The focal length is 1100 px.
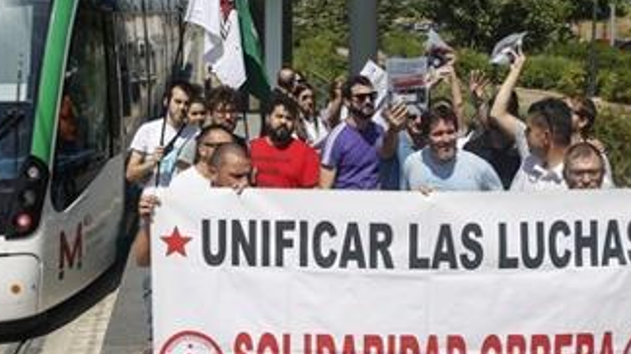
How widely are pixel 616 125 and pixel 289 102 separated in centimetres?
715

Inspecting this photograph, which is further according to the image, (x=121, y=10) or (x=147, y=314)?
(x=121, y=10)

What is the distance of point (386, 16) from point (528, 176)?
30.7 m

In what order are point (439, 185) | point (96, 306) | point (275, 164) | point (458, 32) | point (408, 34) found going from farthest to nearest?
point (408, 34) > point (458, 32) > point (96, 306) > point (275, 164) > point (439, 185)

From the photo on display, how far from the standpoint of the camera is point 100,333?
8.00m

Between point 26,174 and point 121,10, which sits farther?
point 121,10

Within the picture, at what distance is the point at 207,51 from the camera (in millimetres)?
8157

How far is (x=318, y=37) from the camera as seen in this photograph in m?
36.8

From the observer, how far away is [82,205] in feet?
27.1

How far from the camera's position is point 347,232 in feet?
14.2

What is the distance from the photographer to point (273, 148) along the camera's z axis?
22.5 ft

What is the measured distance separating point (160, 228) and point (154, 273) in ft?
0.57

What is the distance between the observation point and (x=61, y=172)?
783cm

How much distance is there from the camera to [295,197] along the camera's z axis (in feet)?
14.1

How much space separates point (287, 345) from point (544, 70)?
116ft

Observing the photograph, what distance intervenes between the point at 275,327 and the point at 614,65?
37.0 metres

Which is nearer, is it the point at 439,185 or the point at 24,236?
the point at 439,185

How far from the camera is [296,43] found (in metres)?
41.0

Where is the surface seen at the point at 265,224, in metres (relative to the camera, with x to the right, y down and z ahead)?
(-0.19, 0.19, 4.30)

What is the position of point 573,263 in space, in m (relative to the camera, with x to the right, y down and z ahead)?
(1.02, 0.34, 4.36)

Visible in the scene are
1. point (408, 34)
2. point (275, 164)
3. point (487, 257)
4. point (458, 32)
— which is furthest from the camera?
point (408, 34)

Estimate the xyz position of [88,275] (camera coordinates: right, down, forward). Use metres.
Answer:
(-1.78, 0.77, 8.62)

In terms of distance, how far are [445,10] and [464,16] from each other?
2.81 feet
